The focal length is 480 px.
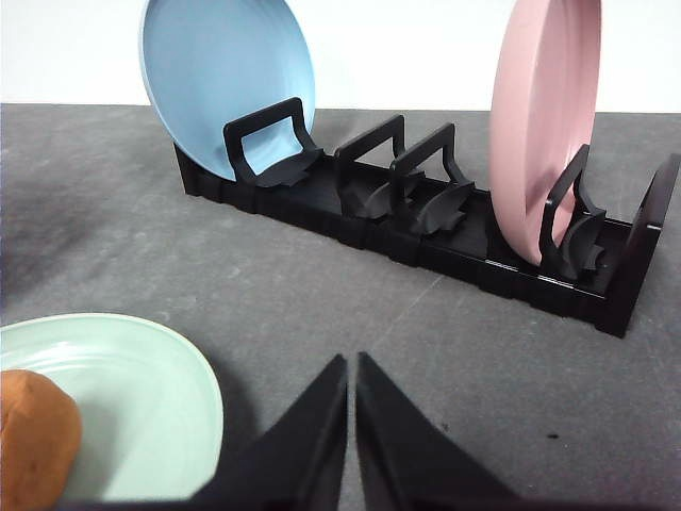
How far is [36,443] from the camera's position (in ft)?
0.65

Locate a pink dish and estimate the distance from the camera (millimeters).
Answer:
(543, 128), 356 millimeters

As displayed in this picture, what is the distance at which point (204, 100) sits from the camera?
44.7cm

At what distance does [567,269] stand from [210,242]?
0.907 feet

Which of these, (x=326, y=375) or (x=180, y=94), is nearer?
(x=326, y=375)

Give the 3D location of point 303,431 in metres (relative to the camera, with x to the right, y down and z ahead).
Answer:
(-0.008, 0.031, 0.085)

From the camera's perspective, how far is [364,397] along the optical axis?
100mm

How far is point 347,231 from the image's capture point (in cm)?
39.0

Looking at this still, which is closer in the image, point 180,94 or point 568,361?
point 568,361

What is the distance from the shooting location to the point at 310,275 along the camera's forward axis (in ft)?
1.19

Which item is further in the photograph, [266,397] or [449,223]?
[449,223]

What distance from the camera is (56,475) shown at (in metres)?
0.21

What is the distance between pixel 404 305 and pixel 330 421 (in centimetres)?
24.5

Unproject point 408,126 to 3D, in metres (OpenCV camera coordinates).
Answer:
(0.077, -0.170, 0.637)

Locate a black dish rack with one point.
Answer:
[426, 228]

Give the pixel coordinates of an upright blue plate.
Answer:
[218,80]

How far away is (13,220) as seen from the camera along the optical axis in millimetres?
447

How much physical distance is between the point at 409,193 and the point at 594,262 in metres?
0.16

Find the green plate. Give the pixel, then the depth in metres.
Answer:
(139, 384), 0.268 metres

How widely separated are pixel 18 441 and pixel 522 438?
0.732 feet

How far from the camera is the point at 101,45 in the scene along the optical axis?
72.1 centimetres
